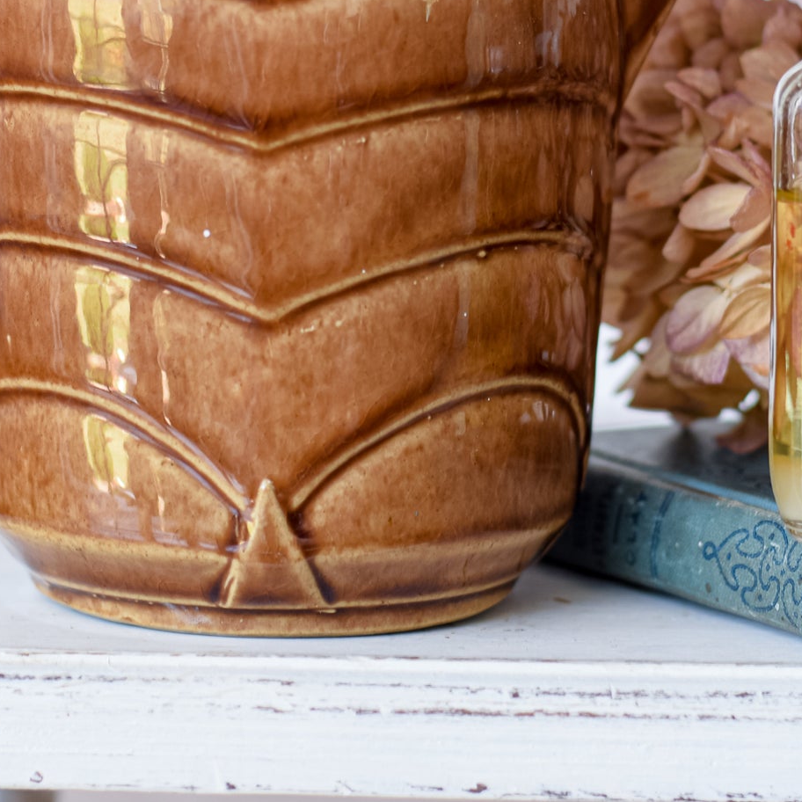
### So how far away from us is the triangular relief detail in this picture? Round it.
44cm

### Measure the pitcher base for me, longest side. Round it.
8cm

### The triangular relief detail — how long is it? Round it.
2cm

